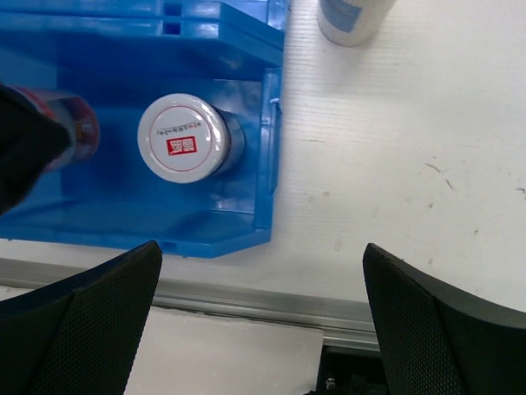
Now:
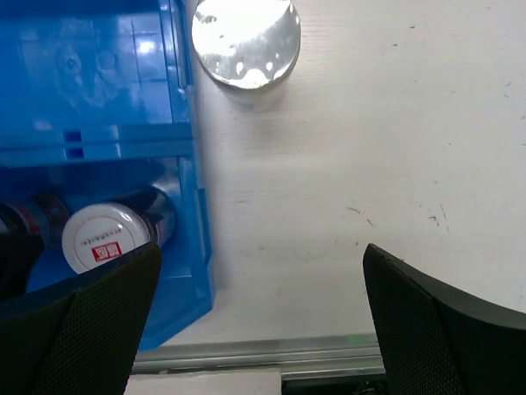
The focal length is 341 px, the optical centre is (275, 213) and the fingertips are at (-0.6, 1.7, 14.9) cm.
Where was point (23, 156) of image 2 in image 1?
[119, 25]
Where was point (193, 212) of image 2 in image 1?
[268, 133]
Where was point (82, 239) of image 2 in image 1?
[159, 128]
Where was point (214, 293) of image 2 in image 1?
[273, 229]
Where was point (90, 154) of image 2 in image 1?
[188, 31]
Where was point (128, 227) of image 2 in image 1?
[208, 122]
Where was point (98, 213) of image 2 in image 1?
[182, 103]
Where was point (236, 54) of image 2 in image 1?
out of view
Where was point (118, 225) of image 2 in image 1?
[199, 118]
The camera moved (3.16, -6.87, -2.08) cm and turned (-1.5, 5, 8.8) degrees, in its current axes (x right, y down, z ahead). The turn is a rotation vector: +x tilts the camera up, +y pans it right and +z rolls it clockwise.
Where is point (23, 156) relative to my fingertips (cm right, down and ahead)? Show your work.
In image 1: (119, 25)
Lens distortion: small
Without the rotation = (119, 25) rotated by (1.5, -5, -8.8) degrees = (49, 34)
Shift in y = 34 - 156 = -122 px
Pixels from centre = 34 - 213 = -179 px
Depth = (focal length * move down - pixels from centre * move ahead) / shift = (341 * (-6.87) - (-179) * (-2.08)) / (-122) = (-2342.67 - 372.32) / (-122) = -2714.99 / (-122) = 22.3 cm
Right of the camera ≈ -16.8 cm
Down from the camera ≈ -3.8 cm
Offset = (right, down, depth) - fingertips = (-16.8, -3.8, 22.3) - (-0.6, 1.7, 14.9) = (-16.2, -5.5, 7.4) cm
Would the fingertips close on that exact spot? no
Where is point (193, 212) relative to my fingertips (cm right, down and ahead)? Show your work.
In image 1: (268, 133)
Lens distortion: small
Without the rotation = (268, 133) rotated by (1.5, -5, -8.8) degrees = (225, 127)
Shift in y = 127 - 212 = -85 px
Pixels from centre = 127 - 213 = -86 px
Depth = (focal length * move down - pixels from centre * move ahead) / shift = (341 * (-6.87) - (-86) * (-2.08)) / (-85) = (-2342.67 - 178.88) / (-85) = -2521.55 / (-85) = 29.7 cm
Right of the camera = (x - centre x) * depth / focal length = (193 - 275) * 29.7 / 341 = -7.1 cm
Down from the camera = (y - centre y) * depth / focal length = (212 - 213) * 29.7 / 341 = -0.1 cm
Offset = (right, down, depth) - fingertips = (-7.1, -0.1, 29.7) - (-0.6, 1.7, 14.9) = (-6.5, -1.8, 14.8) cm
Would the fingertips close on that exact spot? no
